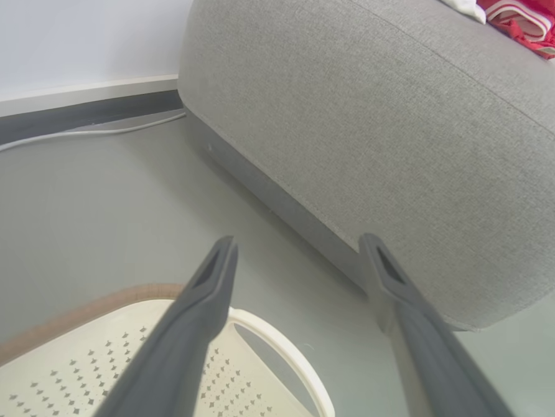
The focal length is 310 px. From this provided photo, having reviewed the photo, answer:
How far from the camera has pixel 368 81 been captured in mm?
304

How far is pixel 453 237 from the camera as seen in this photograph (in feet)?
0.97

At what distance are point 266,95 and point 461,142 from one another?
229 mm

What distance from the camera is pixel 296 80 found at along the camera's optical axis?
0.35 metres

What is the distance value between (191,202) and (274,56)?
27.2 cm

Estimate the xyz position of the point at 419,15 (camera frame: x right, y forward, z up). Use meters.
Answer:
(0.145, 0.300, 0.197)

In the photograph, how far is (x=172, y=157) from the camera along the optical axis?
0.58 m

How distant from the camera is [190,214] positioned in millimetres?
504

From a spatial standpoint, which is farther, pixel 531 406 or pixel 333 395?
pixel 531 406

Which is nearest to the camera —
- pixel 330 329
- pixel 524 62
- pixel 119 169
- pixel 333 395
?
pixel 524 62

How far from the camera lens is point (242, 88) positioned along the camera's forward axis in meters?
0.40

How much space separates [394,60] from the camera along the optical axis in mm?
291

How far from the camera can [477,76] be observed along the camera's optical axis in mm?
267

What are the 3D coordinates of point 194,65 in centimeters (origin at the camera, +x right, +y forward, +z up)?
(-11.5, 44.4, 20.2)

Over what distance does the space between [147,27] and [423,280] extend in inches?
23.30

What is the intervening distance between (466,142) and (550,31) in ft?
0.81
